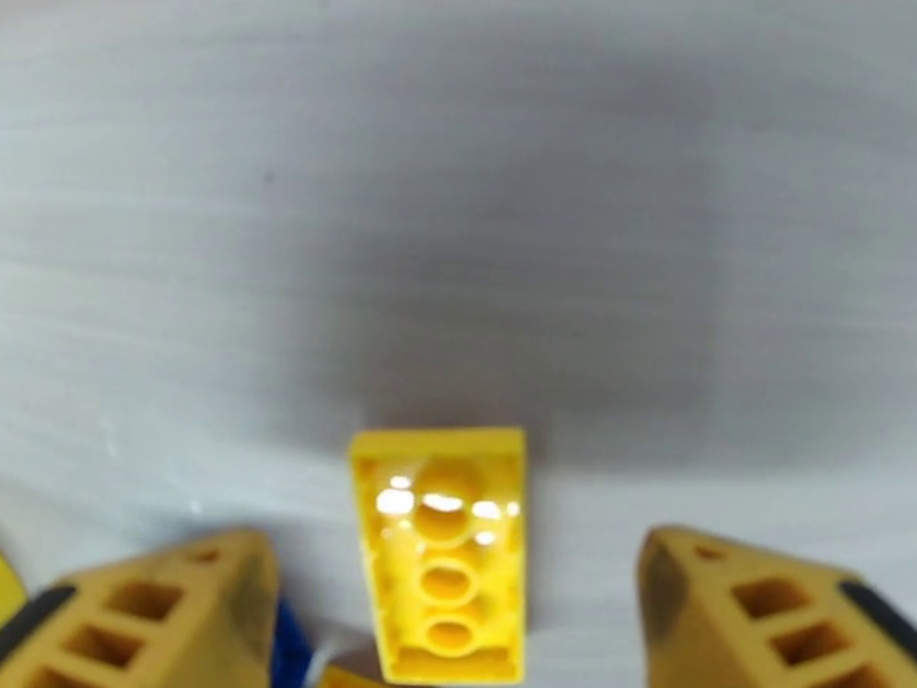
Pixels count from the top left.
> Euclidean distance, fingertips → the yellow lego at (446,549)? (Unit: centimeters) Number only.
1.6
